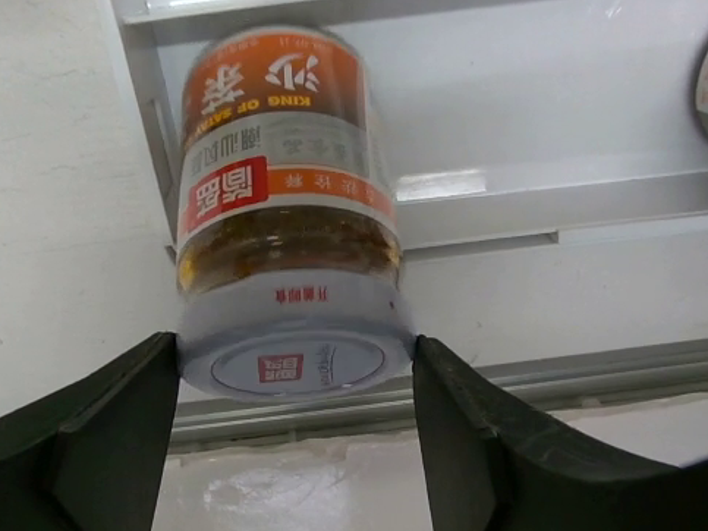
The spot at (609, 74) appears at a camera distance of 8.4 inches.
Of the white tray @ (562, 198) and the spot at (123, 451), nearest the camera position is the spot at (123, 451).
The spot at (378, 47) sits 7.9 inches from the camera.
